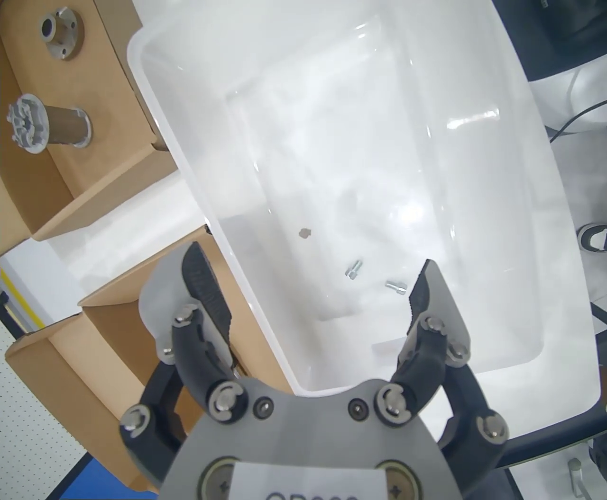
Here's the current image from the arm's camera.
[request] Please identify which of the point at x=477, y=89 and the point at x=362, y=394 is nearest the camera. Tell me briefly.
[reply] The point at x=362, y=394, I think.
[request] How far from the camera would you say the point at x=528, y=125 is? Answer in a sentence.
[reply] I'd say 167 millimetres.
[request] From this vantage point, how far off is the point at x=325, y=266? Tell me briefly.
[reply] Roughly 253 millimetres from the viewpoint.
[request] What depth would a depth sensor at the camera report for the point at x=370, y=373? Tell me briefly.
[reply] 287 millimetres from the camera.
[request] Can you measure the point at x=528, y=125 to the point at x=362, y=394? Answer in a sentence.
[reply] I get 245 millimetres.
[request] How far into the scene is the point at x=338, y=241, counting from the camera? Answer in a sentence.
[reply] It's roughly 242 millimetres from the lens.
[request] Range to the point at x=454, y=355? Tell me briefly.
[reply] Close to 79 millimetres.
